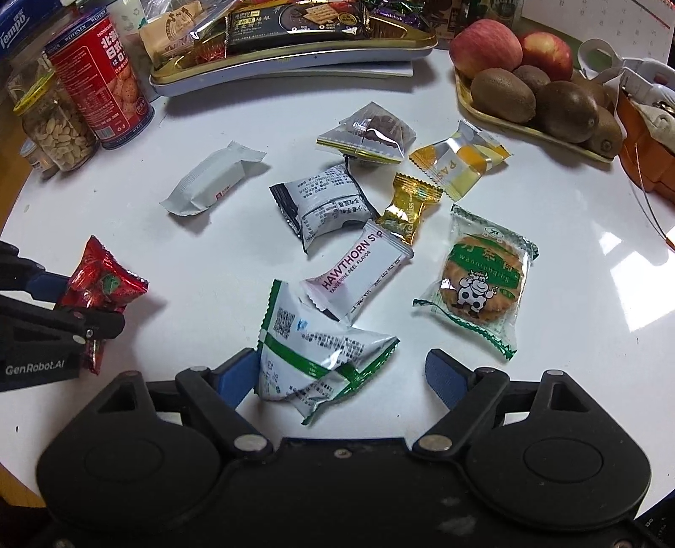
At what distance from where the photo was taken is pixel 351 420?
15.8 cm

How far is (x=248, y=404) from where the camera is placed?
0.531 ft

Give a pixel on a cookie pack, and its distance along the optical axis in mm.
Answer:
(481, 274), 166 mm

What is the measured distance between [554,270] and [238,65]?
12.52 inches

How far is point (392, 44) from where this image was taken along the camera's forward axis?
0.761ft

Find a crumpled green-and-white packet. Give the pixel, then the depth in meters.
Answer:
(321,350), 0.135 meters

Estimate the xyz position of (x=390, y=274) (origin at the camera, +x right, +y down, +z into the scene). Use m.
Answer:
(0.027, -0.001, 0.185)

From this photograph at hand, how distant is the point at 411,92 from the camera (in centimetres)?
27.2

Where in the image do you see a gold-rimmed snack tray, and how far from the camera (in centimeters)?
(274, 63), 24.0 centimeters

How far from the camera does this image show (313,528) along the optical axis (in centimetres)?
3.6

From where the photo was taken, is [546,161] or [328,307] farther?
[546,161]

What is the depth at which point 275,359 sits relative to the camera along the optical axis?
0.142m

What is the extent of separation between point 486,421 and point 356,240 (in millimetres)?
152

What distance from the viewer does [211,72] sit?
23.0 cm

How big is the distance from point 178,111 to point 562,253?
39.2 cm

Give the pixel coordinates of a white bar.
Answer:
(211, 181)

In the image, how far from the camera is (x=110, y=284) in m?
0.149

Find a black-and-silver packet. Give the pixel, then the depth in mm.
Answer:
[325, 207], 184 mm

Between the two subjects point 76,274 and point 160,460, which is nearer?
point 160,460

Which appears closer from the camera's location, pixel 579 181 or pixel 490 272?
pixel 490 272

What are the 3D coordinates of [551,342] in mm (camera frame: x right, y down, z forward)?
(135, 44, 170)

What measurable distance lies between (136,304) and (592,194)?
39.4cm

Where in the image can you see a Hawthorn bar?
(359, 270)
